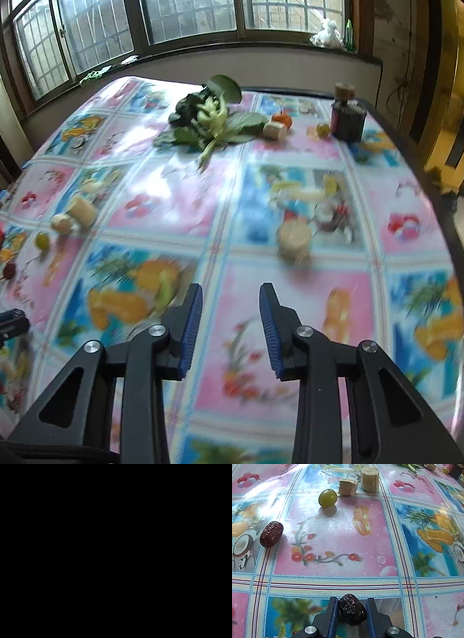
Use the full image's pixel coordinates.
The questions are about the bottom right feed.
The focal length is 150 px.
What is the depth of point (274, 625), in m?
0.111
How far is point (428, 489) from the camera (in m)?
0.260
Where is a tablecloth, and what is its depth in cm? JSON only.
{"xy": [329, 544], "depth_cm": 15.8}
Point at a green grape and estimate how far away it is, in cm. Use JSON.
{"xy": [327, 498], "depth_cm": 17.3}
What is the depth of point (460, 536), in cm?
20.3
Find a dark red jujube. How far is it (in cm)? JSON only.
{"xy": [352, 613], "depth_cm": 11.0}
